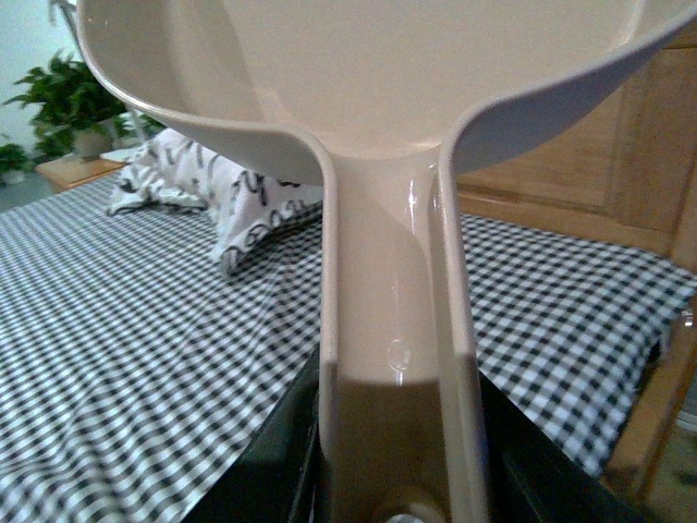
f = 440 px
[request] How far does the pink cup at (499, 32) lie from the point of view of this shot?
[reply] can't see any pink cup
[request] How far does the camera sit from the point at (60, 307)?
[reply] 70.2 cm
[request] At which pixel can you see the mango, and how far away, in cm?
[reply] not in this picture
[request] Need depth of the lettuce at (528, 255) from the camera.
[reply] not in frame
